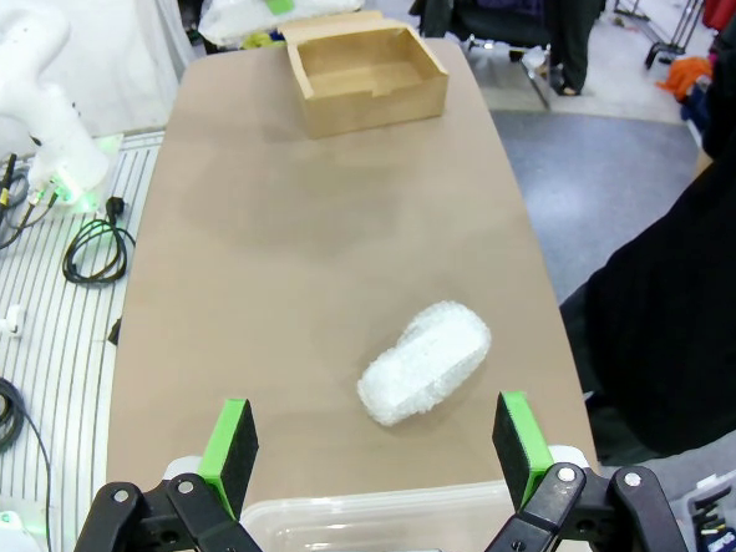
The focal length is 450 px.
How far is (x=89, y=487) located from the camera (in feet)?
1.837

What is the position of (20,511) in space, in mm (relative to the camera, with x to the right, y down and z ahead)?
(-568, 383, 509)

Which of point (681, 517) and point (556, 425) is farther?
point (681, 517)

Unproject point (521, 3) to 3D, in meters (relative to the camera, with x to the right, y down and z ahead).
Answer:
(0.811, -1.448, 2.013)

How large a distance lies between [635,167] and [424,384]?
214.5 cm

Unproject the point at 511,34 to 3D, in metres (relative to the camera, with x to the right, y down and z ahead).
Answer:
(0.666, -1.125, 1.838)

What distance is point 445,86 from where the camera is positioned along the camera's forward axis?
714 millimetres

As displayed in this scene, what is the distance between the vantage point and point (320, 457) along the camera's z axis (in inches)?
18.90

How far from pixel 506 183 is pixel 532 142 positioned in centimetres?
154.7

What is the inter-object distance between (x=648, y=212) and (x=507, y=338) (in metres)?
1.783

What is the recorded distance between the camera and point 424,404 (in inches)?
17.30

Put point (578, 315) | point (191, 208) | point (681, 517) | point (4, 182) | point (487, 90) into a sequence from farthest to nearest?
point (487, 90) → point (681, 517) → point (4, 182) → point (578, 315) → point (191, 208)

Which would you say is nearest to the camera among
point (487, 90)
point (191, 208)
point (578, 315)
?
point (191, 208)

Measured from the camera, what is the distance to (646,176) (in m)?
1.982

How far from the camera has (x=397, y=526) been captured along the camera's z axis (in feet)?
1.450

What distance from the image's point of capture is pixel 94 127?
1.868 meters

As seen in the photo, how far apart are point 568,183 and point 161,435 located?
194.6cm

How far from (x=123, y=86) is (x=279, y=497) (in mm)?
1962

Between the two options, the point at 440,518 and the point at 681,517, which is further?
the point at 681,517

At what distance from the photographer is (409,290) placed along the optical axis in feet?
1.936

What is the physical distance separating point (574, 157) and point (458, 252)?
5.652 ft

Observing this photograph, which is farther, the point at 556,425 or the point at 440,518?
the point at 556,425

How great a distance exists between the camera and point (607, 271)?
0.686m
